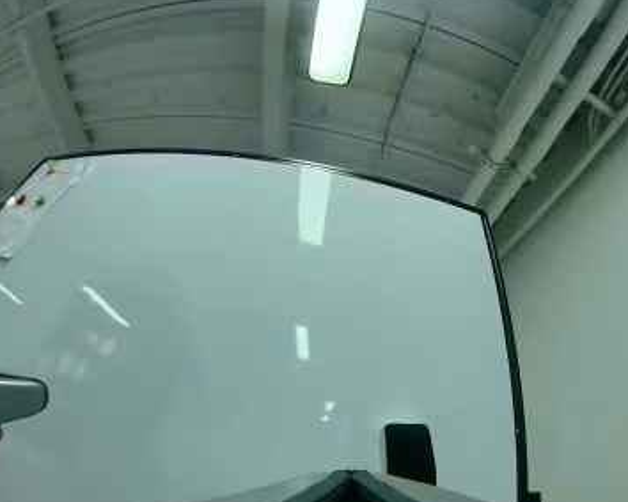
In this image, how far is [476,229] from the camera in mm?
522

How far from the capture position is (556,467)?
638mm

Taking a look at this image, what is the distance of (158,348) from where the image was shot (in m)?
0.311

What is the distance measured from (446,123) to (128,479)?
193.9cm

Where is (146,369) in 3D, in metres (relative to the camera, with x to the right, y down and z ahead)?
(-0.216, 0.133, 0.291)

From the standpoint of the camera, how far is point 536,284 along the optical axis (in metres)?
1.241

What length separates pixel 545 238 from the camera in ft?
4.188

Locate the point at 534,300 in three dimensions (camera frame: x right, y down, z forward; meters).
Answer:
(1.245, 0.202, 1.213)

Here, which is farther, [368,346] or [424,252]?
[424,252]

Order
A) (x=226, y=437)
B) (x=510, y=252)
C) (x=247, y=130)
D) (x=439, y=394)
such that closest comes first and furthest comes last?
(x=226, y=437) → (x=439, y=394) → (x=510, y=252) → (x=247, y=130)

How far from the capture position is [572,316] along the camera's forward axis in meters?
0.930

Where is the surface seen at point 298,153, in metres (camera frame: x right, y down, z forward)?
(-0.109, -0.671, 1.909)

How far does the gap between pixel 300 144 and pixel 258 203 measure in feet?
4.894

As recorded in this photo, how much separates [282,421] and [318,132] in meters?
1.783

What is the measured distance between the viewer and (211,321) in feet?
1.118

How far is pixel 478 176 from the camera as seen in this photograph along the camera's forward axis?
1321mm

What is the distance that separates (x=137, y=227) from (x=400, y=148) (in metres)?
1.624

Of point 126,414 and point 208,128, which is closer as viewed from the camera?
point 126,414

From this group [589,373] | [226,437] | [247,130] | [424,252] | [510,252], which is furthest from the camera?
[247,130]

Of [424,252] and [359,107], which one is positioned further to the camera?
[359,107]

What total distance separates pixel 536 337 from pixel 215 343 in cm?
157.7

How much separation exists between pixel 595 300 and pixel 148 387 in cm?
156.7

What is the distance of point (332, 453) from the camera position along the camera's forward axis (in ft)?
0.783
